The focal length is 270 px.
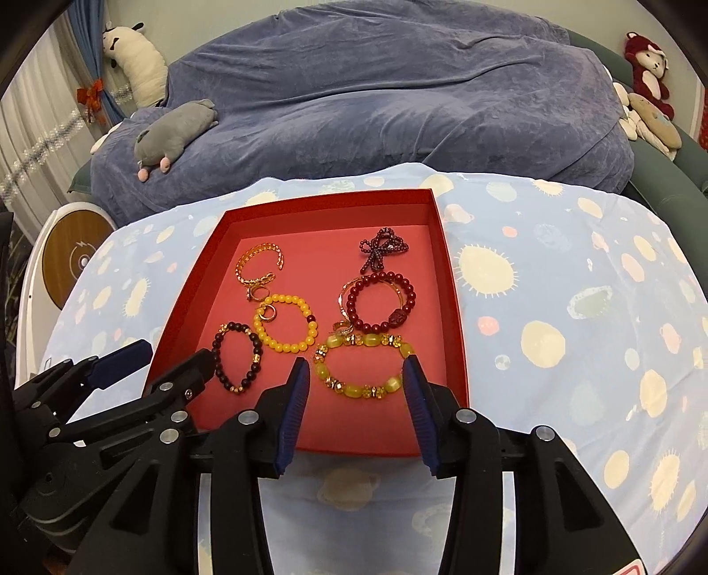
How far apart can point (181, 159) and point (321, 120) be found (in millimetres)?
554

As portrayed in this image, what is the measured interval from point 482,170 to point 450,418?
0.837m

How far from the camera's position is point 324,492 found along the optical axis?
15.9 cm

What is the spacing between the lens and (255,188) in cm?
40.3

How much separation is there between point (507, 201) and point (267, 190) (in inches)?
13.79

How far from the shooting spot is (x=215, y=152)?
0.752 meters

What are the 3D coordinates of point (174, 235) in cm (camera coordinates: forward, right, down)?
(38.3, -30.7, -10.5)

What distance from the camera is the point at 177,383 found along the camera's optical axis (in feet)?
0.349

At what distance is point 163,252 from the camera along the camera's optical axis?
0.360m

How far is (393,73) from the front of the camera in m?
0.805

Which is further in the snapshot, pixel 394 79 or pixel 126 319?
pixel 394 79

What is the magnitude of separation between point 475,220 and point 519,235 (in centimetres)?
5.7

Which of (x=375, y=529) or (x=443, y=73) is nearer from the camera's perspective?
(x=375, y=529)

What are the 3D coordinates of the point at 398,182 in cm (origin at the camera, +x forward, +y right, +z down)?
(35.6, 5.9, -16.0)

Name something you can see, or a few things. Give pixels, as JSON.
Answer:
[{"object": "green-yellow bracelet", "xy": [364, 367]}]

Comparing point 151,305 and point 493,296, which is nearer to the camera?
point 493,296

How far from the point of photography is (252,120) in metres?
0.885

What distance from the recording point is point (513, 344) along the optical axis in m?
0.202
